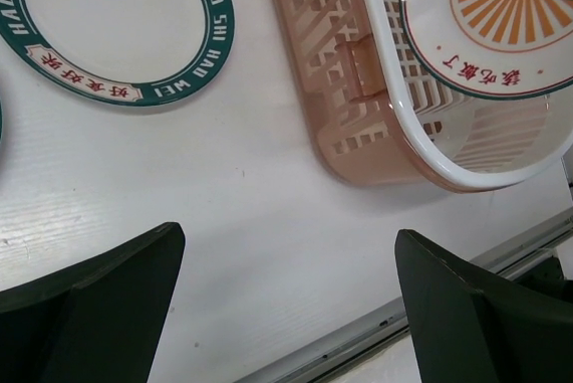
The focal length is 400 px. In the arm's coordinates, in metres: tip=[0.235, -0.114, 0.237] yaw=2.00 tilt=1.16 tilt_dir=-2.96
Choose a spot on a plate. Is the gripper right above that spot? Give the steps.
Plate: pixel (125, 24)
Spot straight below the gripper: (164, 255)
Gap right in the image: about -0.053 m
Gap up in the image: about 0.199 m
Image right, in the arm's axes = (cos(yaw), sin(yaw)) = (cos(2.00), sin(2.00)) = (-0.416, 0.909)
Image up, in the arm's axes = (-sin(yaw), cos(yaw)) = (-0.909, -0.416)
Move = gap right * image right + gap up * image up = -0.053 * (-0.416, 0.909) + 0.199 * (-0.909, -0.416) = (-0.159, -0.131) m
Target = tip + move = (0.235, -0.114) + (-0.159, -0.131) = (0.076, -0.245) m
Length of the move = sqrt((-0.159)^2 + (-0.131)^2) = 0.206 m
Lined up (within 0.02 m)? 0.206 >= 0.02, so no
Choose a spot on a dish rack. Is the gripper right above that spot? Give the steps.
Dish rack: pixel (460, 141)
Spot straight below the gripper: (164, 255)
Gap right in the image: about 0.360 m
Gap up in the image: about 0.161 m
Image right, in the arm's axes = (cos(yaw), sin(yaw)) = (cos(2.00), sin(2.00)) = (-0.416, 0.909)
Image up, in the arm's axes = (-sin(yaw), cos(yaw)) = (-0.909, -0.416)
Move = gap right * image right + gap up * image up = 0.360 * (-0.416, 0.909) + 0.161 * (-0.909, -0.416) = (-0.296, 0.260) m
Target = tip + move = (0.235, -0.114) + (-0.296, 0.260) = (-0.061, 0.146) m
Length of the move = sqrt((-0.296)^2 + 0.260^2) = 0.394 m
Lined up (within 0.02 m)? 0.394 >= 0.02, so no
